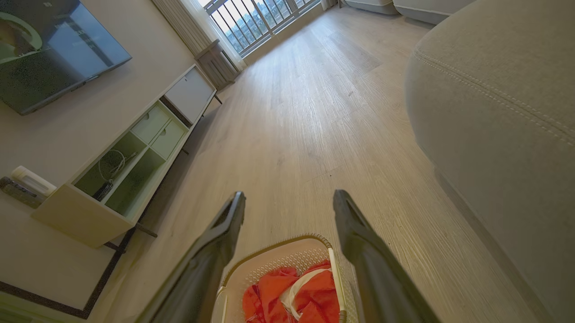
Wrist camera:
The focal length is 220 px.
Between pixel x=107, y=308 and pixel x=248, y=25, the one more in the foreground is pixel x=107, y=308.
Pixel x=50, y=259 lies at a distance from pixel x=279, y=64 of about 2.41 m.
The distance from the camera to pixel x=187, y=83 exceeds that to pixel x=500, y=88 by 1.97 m.
The direct distance between pixel x=303, y=12 and pixel x=107, y=308 works out to 4.04 m.
